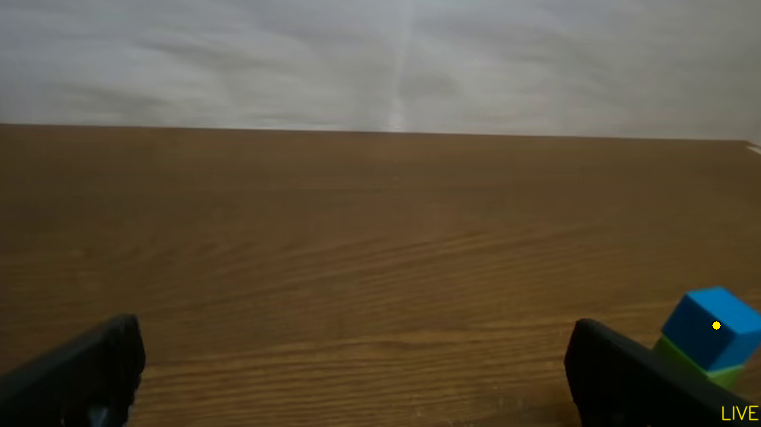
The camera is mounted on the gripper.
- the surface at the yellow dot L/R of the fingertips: Right.
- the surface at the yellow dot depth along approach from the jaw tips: 138 millimetres.
